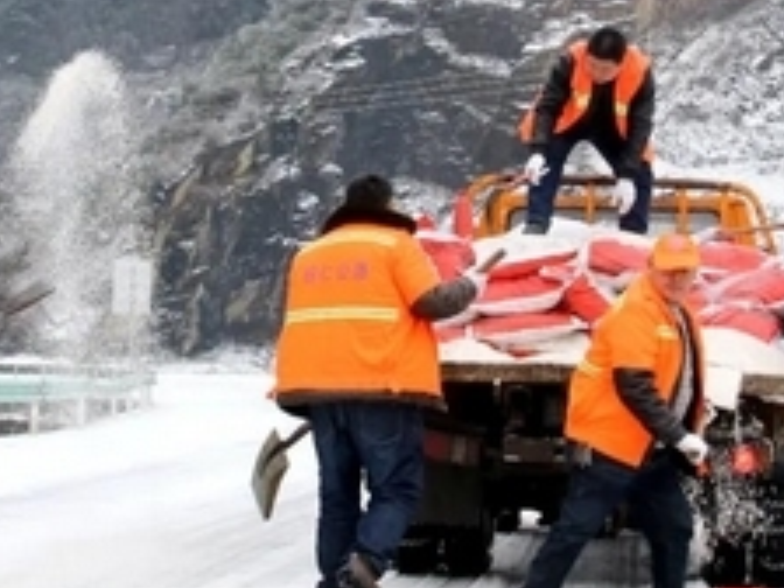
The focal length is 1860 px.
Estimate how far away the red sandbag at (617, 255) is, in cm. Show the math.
Edge pixels: (585, 257), (648, 257)
Physical span: about 28.9 cm
Span in pixels = 648 - 585 = 63 px
Distance = focal length * physical span / span in pixels = 1860 * 28.9 / 63 = 853.2 cm
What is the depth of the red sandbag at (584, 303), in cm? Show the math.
Edge pixels: (567, 285), (603, 316)
Physical span: about 21.3 cm
Span in pixels = sqrt((603 - 567)^2 + (316 - 285)^2) = 48 px
Distance = focal length * physical span / span in pixels = 1860 * 21.3 / 48 = 825.4 cm
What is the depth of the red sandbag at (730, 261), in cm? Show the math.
Edge pixels: (700, 258), (770, 258)
Physical span: about 33.0 cm
Span in pixels = 770 - 700 = 70 px
Distance = focal length * physical span / span in pixels = 1860 * 33.0 / 70 = 876.9 cm
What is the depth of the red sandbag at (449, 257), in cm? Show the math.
Edge pixels: (422, 249), (473, 250)
Physical span: about 24.1 cm
Span in pixels = sqrt((473 - 422)^2 + (250 - 249)^2) = 51 px
Distance = focal length * physical span / span in pixels = 1860 * 24.1 / 51 = 878.9 cm
